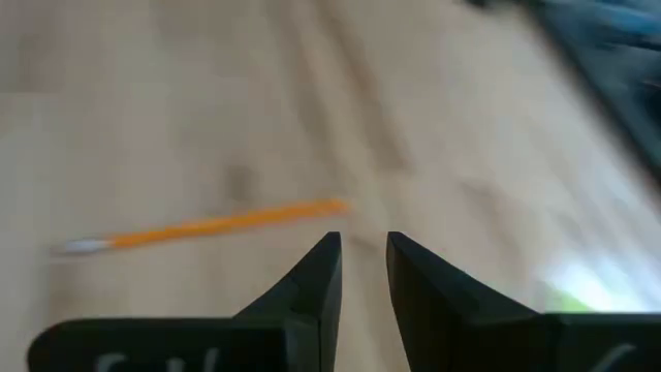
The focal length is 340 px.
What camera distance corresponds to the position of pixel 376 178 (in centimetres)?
28.6

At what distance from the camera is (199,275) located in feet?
0.677

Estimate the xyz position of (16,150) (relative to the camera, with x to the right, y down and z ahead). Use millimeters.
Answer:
(-202, -22, 207)

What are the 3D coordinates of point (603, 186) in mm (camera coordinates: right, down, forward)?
(308, 1, 385)

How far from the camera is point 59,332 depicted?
34mm

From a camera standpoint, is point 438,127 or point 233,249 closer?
point 233,249

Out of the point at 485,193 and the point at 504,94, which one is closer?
the point at 485,193

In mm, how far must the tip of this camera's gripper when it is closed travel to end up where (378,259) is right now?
148

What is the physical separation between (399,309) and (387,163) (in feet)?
0.709

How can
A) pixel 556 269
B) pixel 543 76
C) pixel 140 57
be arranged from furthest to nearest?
pixel 543 76
pixel 556 269
pixel 140 57

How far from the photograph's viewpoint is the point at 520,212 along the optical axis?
322 millimetres

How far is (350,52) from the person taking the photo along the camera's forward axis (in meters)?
0.356

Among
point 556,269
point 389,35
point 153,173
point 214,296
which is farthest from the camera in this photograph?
point 389,35

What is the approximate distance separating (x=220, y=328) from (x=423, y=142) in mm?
312

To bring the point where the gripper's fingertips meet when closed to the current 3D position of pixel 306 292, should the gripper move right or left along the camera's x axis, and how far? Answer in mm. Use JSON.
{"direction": "left", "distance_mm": 17}

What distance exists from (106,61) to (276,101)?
0.434 ft

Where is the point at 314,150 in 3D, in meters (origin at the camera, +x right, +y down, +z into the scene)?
(-0.020, -0.030, 0.279)

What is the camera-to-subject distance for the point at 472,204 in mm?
307

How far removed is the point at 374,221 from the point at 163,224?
5.90 inches

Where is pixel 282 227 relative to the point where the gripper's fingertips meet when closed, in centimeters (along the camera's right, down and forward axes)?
(-5.0, 1.1, 12.9)

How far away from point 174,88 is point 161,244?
12.9cm

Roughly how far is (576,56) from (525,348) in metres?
0.615

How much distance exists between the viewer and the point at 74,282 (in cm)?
18.4

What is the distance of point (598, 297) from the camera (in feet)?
0.996

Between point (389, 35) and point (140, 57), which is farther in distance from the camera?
point (389, 35)

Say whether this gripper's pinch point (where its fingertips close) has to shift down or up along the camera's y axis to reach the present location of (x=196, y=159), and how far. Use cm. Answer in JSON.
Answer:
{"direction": "up", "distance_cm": 3.8}

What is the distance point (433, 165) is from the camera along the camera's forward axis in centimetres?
31.5
